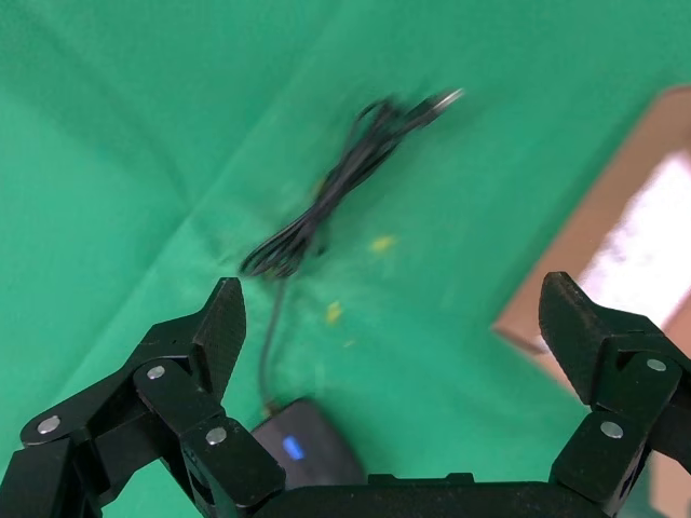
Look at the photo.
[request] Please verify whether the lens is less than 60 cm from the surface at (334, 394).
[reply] yes
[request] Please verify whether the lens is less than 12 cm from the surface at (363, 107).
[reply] no
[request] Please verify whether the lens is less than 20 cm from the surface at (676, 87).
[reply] no
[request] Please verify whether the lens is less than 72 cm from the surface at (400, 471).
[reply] yes
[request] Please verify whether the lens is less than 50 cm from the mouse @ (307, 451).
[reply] yes
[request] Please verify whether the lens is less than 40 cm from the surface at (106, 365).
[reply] yes
